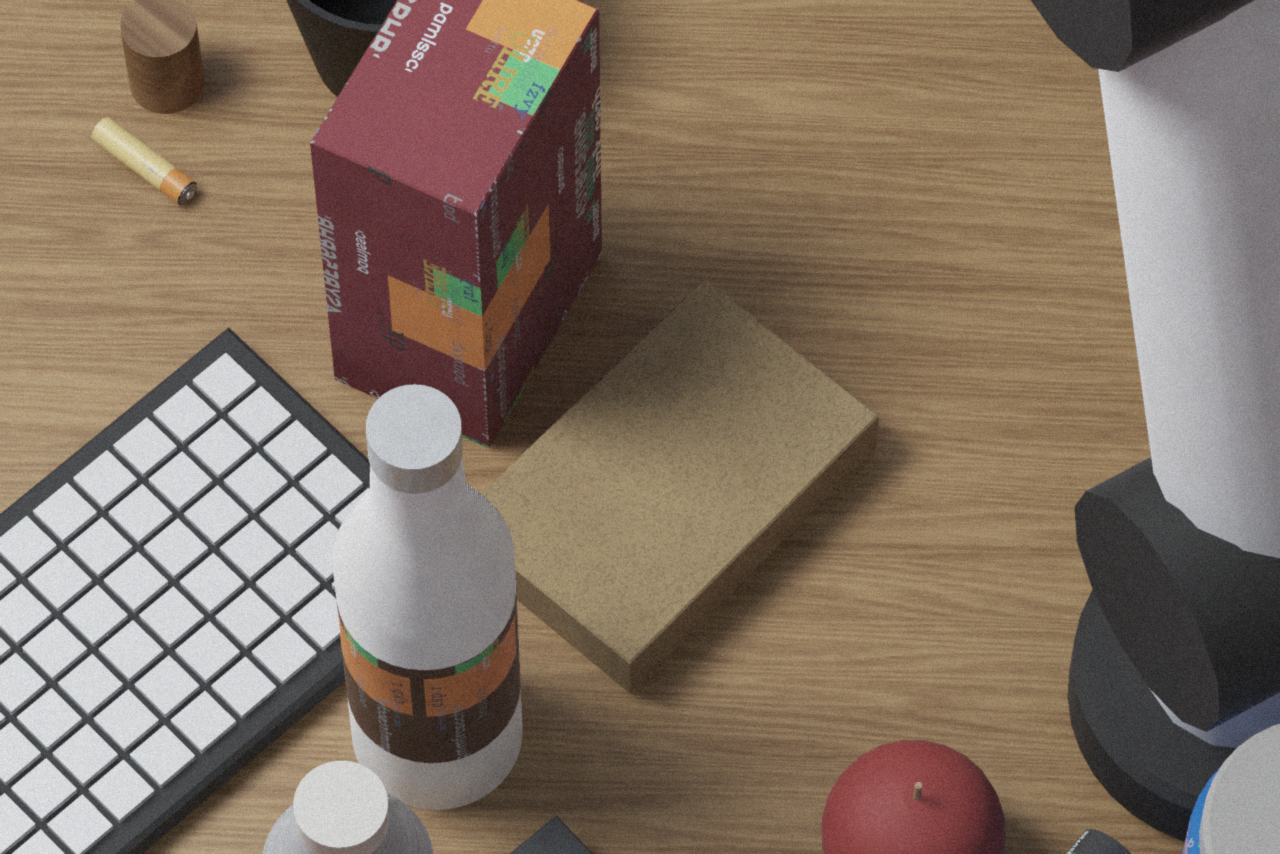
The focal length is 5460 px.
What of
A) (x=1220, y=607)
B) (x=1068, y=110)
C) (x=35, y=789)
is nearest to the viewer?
(x=1220, y=607)

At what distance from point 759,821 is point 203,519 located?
0.23 metres

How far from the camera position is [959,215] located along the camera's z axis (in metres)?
2.02

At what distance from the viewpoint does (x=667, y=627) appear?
191.2 cm

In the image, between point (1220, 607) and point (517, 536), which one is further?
point (517, 536)

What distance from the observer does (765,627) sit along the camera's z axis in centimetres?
193.9

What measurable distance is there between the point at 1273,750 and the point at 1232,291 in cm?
17.1

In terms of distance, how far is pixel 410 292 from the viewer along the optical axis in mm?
1895

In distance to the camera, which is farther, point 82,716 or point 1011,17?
point 1011,17

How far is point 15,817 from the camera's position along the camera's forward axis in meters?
1.89

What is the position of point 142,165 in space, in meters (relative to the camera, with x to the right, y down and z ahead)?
(-0.184, -0.097, 2.017)

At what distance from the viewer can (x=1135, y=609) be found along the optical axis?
1.81 m

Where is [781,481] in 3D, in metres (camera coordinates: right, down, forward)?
(0.050, 0.019, 1.937)

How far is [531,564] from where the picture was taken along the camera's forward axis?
1922 millimetres

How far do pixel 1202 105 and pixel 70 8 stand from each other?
1.904 ft

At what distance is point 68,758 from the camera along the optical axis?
189.7 cm

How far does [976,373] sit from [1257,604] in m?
0.24
